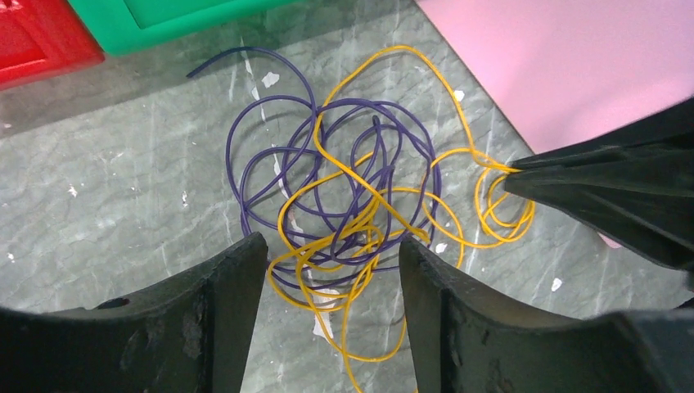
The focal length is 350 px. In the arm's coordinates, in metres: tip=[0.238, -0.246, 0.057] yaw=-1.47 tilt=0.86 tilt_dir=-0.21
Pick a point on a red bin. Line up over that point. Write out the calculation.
Red bin: at (36, 36)
Where the gripper would land: (323, 235)
Offset right in the image ≈ -0.101 m
Offset up in the image ≈ 0.074 m
Image right, in the arm's axes = (cos(yaw), sin(yaw)) = (cos(-1.47), sin(-1.47)) = (0.101, -0.995)
Image up, in the arm's axes = (-sin(yaw), cos(yaw)) = (0.995, 0.101)
Move = offset right × image right + offset up × image up = -0.101 × (0.101, -0.995) + 0.074 × (0.995, 0.101) = (0.063, 0.108) m
New position = tip + move = (0.238, -0.246) + (0.063, 0.108) = (0.301, -0.138) m
Length of the move = √(0.063² + 0.108²) = 0.125 m
Already lined up (within 0.02 m)? 0.125 ≥ 0.02, so no
